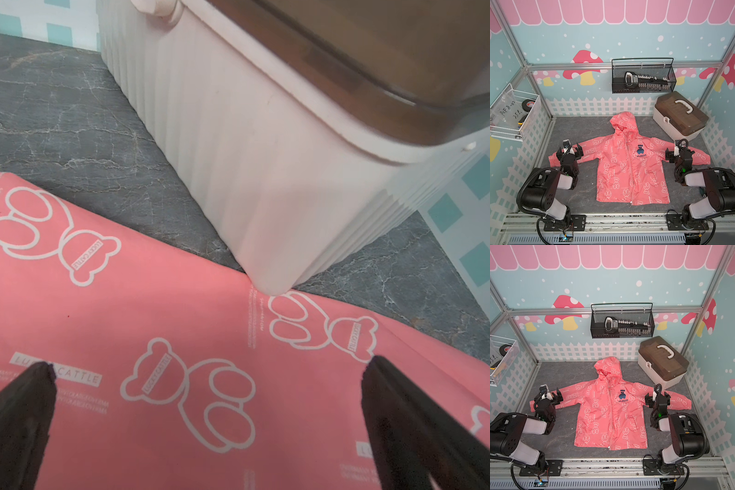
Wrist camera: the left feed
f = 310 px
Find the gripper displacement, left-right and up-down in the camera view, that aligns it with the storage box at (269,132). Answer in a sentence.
To point right at the storage box at (269,132), I need to shift 31 millimetres to the right and 53 millimetres up.
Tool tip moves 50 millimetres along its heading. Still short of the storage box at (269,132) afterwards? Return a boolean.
True
